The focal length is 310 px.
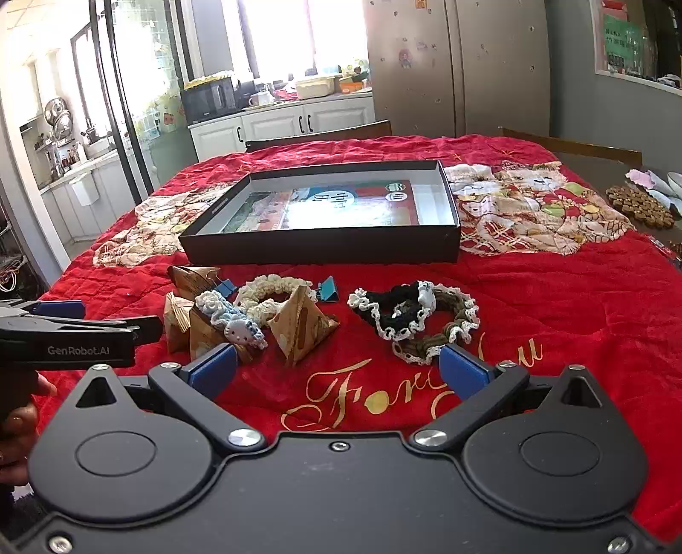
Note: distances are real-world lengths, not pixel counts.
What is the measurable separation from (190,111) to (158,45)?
0.654 metres

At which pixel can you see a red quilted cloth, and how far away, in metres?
(554, 307), 0.230 metres

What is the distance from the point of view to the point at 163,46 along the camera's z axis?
1704 millimetres

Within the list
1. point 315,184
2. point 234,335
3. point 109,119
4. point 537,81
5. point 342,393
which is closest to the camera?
point 342,393

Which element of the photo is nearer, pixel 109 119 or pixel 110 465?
pixel 110 465

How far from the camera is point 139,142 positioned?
1.665 meters

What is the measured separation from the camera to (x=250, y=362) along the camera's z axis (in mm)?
230

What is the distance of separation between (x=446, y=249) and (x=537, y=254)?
109mm

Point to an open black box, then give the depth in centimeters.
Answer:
(324, 245), 32.0 centimeters

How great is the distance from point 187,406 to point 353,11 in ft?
8.105

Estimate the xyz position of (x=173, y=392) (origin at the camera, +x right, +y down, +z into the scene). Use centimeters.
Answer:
(-4.2, 3.2, 6.9)

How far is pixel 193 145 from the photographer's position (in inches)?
85.83

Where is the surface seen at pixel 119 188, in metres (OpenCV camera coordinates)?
(-1.843, -0.674, 2.158)

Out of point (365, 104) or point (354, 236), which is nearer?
point (354, 236)

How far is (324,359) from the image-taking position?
0.228 m

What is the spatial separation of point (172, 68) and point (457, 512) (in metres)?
2.745

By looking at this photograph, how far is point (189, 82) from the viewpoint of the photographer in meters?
1.847

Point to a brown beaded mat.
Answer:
(640, 207)

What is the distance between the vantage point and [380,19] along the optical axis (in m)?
1.133

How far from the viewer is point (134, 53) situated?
4.863 feet
